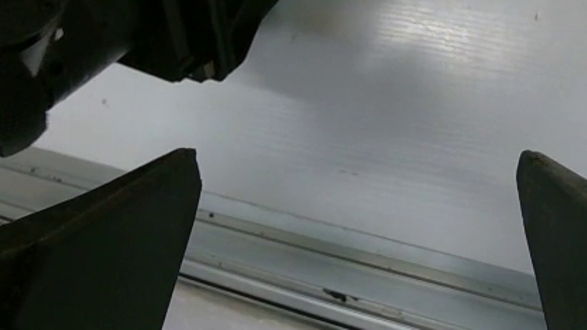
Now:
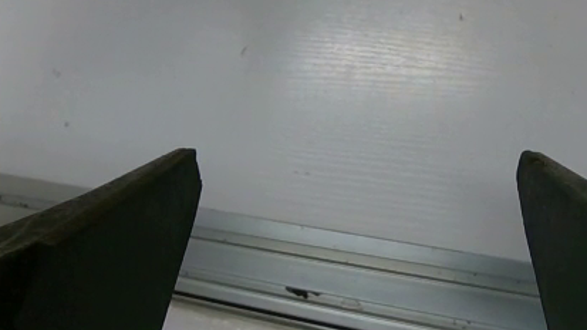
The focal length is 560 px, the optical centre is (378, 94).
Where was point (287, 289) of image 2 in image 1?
[325, 291]
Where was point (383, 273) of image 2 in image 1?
[429, 285]
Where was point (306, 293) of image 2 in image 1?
[344, 297]
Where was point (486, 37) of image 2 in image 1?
[563, 41]
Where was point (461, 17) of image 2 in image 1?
[535, 18]
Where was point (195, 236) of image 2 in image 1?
[231, 228]
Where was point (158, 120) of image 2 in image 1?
[199, 105]
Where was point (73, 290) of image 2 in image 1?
on the gripper
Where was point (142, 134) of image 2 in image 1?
[182, 118]
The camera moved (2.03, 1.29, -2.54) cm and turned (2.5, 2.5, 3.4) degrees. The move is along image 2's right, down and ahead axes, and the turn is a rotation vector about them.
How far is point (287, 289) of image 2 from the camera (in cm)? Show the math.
In image 1: (325, 291)
Lens distortion: small
Corrected for the turn = (325, 291) rotated by (-2.5, -2.5, -3.4) degrees = (312, 324)
Parallax in y = 324 − 289 = 35 px
Pixels from centre = 324 − 94 = 230 px
Depth = (focal length × move down − pixels from centre × move ahead) / parallax = (560 × 1.29 − 230 × (-2.54)) / 35 = (722.4 − (-584.2)) / 35 = 1306.6 / 35 = 37.3 cm
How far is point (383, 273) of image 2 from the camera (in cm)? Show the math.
In image 1: (429, 285)
Lens distortion: small
Corrected for the turn = (429, 285) rotated by (-2.5, -2.5, -3.4) degrees = (417, 309)
Parallax in y = 309 − 273 = 36 px
Pixels from centre = 309 − 94 = 215 px
Depth = (focal length × move down − pixels from centre × move ahead) / parallax = (560 × 1.29 − 215 × (-2.54)) / 36 = (722.4 − (-546.1)) / 36 = 1268.5 / 36 = 35.2 cm
